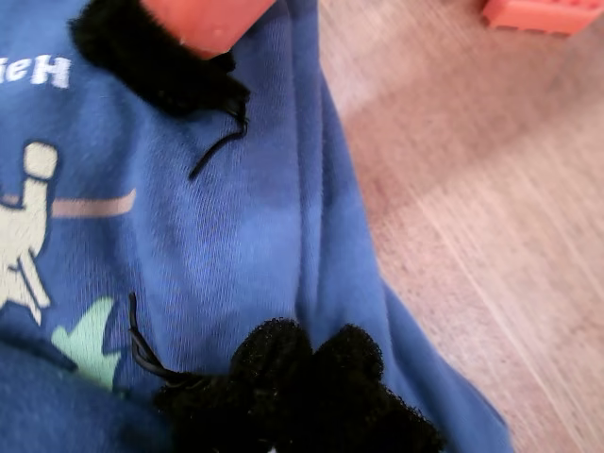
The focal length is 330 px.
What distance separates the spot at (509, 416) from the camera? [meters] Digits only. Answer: 0.136
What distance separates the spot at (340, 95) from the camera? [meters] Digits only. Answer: 0.157
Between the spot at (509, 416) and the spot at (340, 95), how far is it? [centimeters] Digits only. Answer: 15.8
